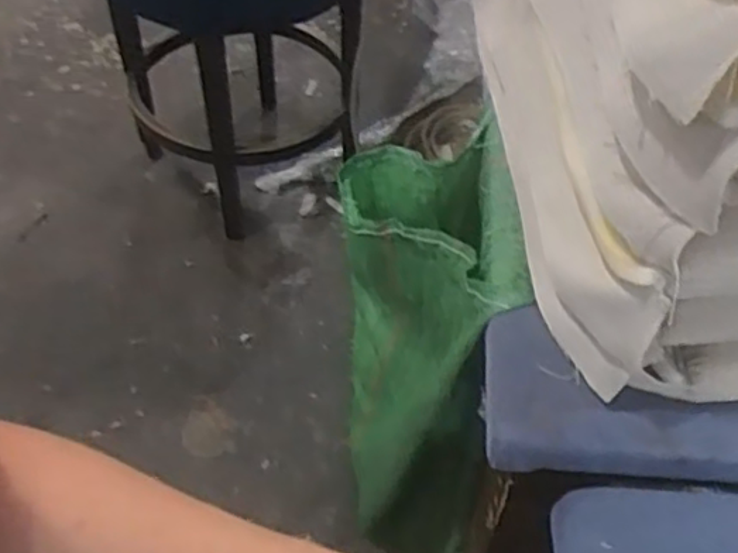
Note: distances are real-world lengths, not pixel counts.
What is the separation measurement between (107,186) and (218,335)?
439mm

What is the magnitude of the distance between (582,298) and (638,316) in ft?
0.173

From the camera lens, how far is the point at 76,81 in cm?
195.8

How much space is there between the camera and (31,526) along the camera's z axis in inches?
16.61

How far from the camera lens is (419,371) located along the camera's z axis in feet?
2.832

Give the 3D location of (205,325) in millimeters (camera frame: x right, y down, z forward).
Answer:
(-292, 89, 1507)

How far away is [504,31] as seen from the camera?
0.701 meters

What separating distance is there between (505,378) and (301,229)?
1.180m

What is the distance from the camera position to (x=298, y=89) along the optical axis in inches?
77.82

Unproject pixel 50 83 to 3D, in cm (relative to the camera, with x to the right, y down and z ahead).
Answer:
(-72.5, -44.1, 196.8)

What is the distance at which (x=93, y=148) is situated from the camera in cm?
184.6

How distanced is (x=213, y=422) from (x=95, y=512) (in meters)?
1.024

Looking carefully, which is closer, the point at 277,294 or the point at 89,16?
the point at 277,294

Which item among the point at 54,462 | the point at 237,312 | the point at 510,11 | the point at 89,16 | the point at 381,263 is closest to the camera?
the point at 54,462

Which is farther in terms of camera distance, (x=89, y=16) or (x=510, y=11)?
(x=89, y=16)

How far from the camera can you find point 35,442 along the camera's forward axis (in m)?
0.454

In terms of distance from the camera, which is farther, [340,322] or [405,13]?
[405,13]

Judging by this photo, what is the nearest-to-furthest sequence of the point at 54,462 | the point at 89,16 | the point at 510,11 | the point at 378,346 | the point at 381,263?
the point at 54,462 → the point at 510,11 → the point at 381,263 → the point at 378,346 → the point at 89,16

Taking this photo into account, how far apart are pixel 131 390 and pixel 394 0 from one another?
1.296m

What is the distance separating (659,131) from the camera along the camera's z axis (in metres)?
0.412

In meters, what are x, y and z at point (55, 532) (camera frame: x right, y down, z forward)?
(-0.155, 0.128, 0.422)

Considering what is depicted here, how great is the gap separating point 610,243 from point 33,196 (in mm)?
1442

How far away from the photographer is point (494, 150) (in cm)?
71.0
